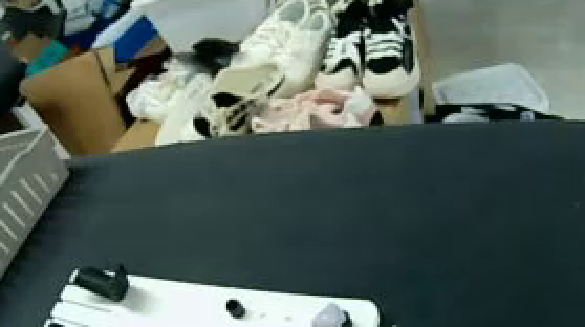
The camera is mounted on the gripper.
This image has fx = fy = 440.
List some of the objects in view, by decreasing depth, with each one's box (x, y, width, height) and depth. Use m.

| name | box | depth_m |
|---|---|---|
| cardboard box | [21, 52, 105, 103] | 1.614 |
| black sneaker | [361, 2, 58, 99] | 0.779 |

